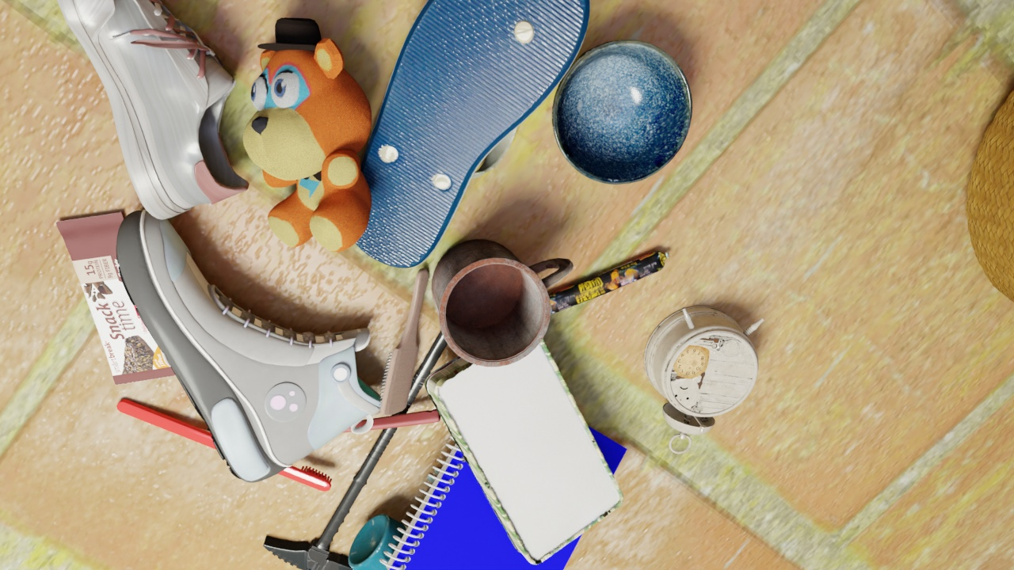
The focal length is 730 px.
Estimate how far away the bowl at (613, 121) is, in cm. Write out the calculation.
Edge pixels: (621, 41), (621, 184)
Physical size parallel to the image plane ≈ 11.9 cm
Size in the image = 184 − 41 = 143 px
Depth = focal length × physical size ÷ size in the image = 730 × 11.9 ÷ 143 = 60.7 cm
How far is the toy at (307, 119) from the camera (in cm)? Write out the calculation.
Edge pixels: (302, 18), (302, 244)
Physical size parallel to the image plane ≈ 17.6 cm
Size in the image = 244 − 18 = 226 px
Depth = focal length × physical size ÷ size in the image = 730 × 17.6 ÷ 226 = 56.8 cm
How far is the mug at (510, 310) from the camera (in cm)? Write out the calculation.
Edge pixels: (435, 268), (572, 268)
Physical size parallel to the image plane ≈ 11.8 cm
Size in the image = 572 − 435 = 137 px
Depth = focal length × physical size ÷ size in the image = 730 × 11.8 ÷ 137 = 62.9 cm
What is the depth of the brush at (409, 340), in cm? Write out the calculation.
Edge pixels: (424, 268), (388, 416)
Physical size parallel to the image plane ≈ 14.0 cm
Size in the image = √((424 − 388)² + (416 − 268)²) = 152 px
Depth = focal length × physical size ÷ size in the image = 730 × 14.0 ÷ 152 = 67.2 cm
